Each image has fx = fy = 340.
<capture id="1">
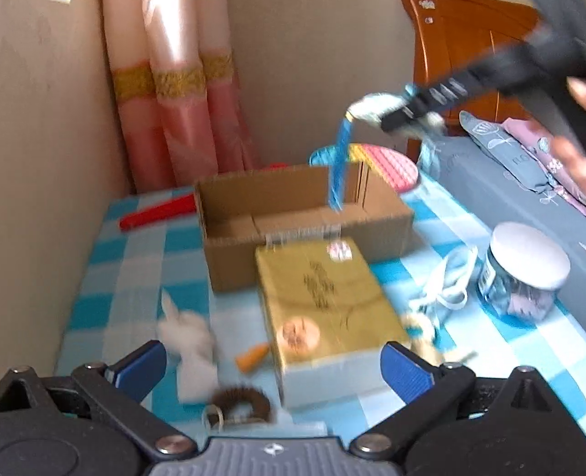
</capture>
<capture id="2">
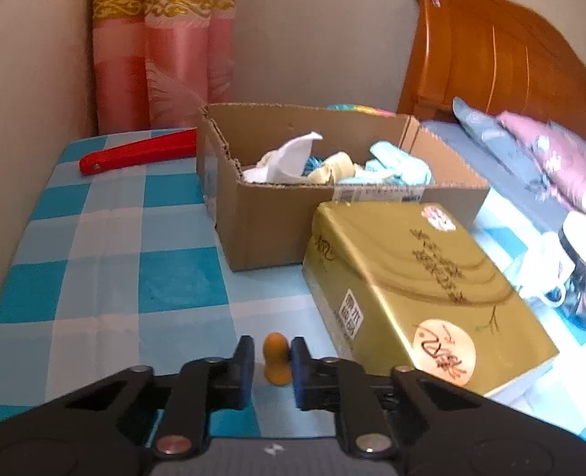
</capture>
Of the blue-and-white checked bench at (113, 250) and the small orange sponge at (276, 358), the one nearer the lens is the small orange sponge.
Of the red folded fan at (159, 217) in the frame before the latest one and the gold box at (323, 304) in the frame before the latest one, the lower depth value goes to the gold box.
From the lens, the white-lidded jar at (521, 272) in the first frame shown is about 11 inches away.
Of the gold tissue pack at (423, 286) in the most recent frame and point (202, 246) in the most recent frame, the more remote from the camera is point (202, 246) in the most recent frame.
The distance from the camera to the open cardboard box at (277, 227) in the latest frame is 8 inches.
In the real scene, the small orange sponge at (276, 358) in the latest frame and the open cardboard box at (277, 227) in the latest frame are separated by 3 inches, point to point.
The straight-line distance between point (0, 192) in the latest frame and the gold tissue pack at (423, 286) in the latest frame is 11 inches.
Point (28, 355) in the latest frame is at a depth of 6 inches.
